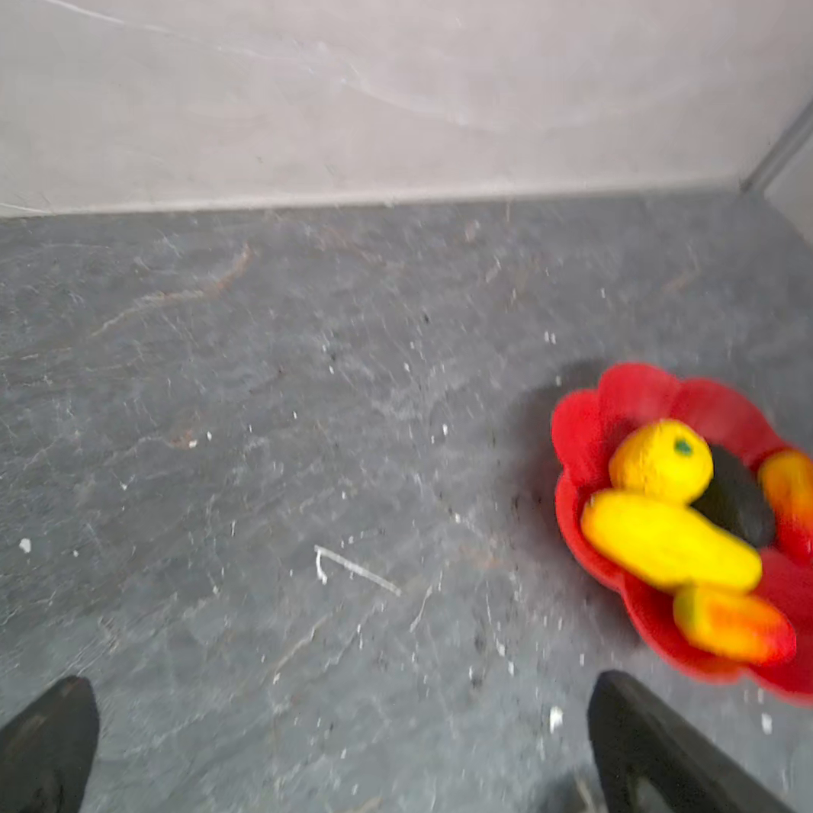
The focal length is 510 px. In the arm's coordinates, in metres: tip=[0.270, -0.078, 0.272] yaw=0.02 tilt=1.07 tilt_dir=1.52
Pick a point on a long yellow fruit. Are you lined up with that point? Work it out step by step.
Long yellow fruit: pixel (648, 534)
Going straight down, the gripper lands at: (287, 774)
Gap right in the image ≈ 0.258 m
Gap up in the image ≈ 0.137 m
Image right, in the arm's axes = (cos(yaw), sin(yaw)) = (cos(0.02), sin(0.02)) = (1.000, 0.020)
Image up, in the arm's axes = (-sin(yaw), cos(yaw)) = (-0.020, 1.000)
Move = gap right * image right + gap up * image up = 0.258 * (1.000, 0.020) + 0.137 * (-0.020, 1.000) = (0.255, 0.142) m
Goal = tip + move = (0.270, -0.078) + (0.255, 0.142) = (0.525, 0.064) m
Distance to move = sqrt(0.255^2 + 0.142^2) = 0.292 m
Lined up (within 0.02 m)? 0.292 >= 0.02, so no
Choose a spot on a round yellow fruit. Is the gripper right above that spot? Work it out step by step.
Round yellow fruit: pixel (663, 457)
Going straight down, the gripper lands at: (287, 774)
Gap right in the image ≈ 0.281 m
Gap up in the image ≈ 0.190 m
Image right, in the arm's axes = (cos(yaw), sin(yaw)) = (cos(0.02), sin(0.02)) = (1.000, 0.020)
Image up, in the arm's axes = (-sin(yaw), cos(yaw)) = (-0.020, 1.000)
Move = gap right * image right + gap up * image up = 0.281 * (1.000, 0.020) + 0.190 * (-0.020, 1.000) = (0.277, 0.196) m
Goal = tip + move = (0.270, -0.078) + (0.277, 0.196) = (0.547, 0.118) m
Distance to move = sqrt(0.277^2 + 0.196^2) = 0.339 m
Lined up (within 0.02 m)? 0.339 >= 0.02, so no
